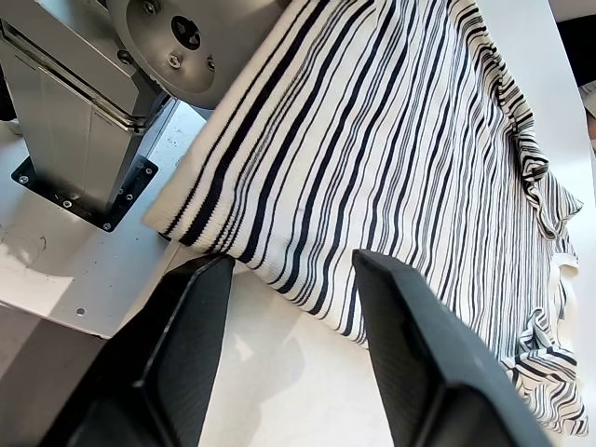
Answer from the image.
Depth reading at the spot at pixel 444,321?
Approx. 6.0 cm.
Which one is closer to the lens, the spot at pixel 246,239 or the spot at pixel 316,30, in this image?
The spot at pixel 246,239.
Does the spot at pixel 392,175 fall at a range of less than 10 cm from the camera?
No.
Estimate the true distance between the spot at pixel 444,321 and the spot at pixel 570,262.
Approx. 43.9 cm.
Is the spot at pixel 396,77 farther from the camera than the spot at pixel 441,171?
No.
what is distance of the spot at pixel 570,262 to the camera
Approx. 36.0 cm.
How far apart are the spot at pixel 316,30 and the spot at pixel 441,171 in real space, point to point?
Approx. 14.2 cm.
